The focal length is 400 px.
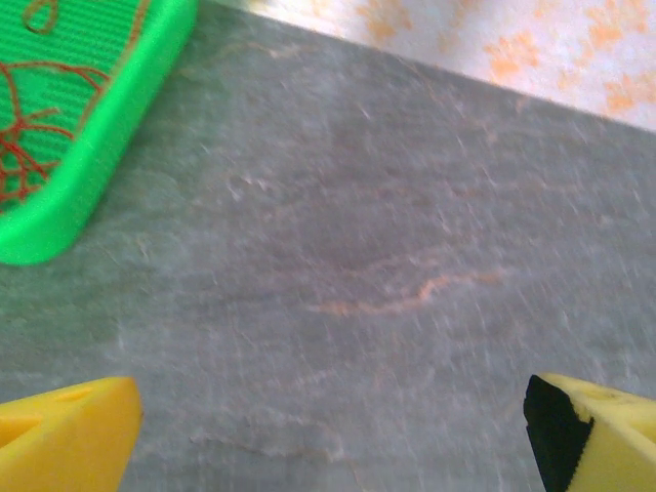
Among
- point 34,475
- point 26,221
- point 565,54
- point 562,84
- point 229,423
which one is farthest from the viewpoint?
point 562,84

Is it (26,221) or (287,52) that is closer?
(26,221)

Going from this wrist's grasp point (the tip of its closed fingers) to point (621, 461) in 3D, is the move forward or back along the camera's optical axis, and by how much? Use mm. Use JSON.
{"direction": "back", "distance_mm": 30}

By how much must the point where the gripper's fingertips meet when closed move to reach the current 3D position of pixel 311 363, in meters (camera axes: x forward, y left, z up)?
(0.196, 0.010, -0.049)

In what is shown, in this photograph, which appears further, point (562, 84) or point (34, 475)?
point (562, 84)

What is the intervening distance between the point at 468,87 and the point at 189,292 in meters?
0.37

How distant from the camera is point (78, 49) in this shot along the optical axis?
370 millimetres

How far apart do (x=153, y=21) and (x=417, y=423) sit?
1.096ft

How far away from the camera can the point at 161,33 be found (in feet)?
0.89

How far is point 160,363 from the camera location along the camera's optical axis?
10.70 inches

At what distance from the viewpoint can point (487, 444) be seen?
28.6cm

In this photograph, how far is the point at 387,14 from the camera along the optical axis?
0.42 meters

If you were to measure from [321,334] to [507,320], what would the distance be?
0.16 meters

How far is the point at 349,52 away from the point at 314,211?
0.21 meters

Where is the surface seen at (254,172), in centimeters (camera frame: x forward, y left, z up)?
(35.1, 6.0, 6.5)

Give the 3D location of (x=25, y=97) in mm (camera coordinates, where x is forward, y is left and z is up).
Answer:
(338, 252, 126)

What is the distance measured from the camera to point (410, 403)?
11.40 inches

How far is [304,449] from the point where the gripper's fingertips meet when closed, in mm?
198

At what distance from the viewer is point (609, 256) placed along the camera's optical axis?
1.248ft

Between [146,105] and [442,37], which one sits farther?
[442,37]

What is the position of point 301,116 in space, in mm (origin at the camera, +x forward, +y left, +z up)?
(389, 20, 126)

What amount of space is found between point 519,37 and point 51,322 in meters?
0.49

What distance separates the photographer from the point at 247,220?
330mm

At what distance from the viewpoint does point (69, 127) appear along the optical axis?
0.33 metres

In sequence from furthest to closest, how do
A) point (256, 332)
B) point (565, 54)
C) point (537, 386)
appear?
point (565, 54) > point (256, 332) > point (537, 386)

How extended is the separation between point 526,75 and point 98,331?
0.49 meters

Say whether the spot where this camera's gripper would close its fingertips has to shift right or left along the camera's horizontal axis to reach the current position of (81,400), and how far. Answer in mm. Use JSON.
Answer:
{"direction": "left", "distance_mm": 49}
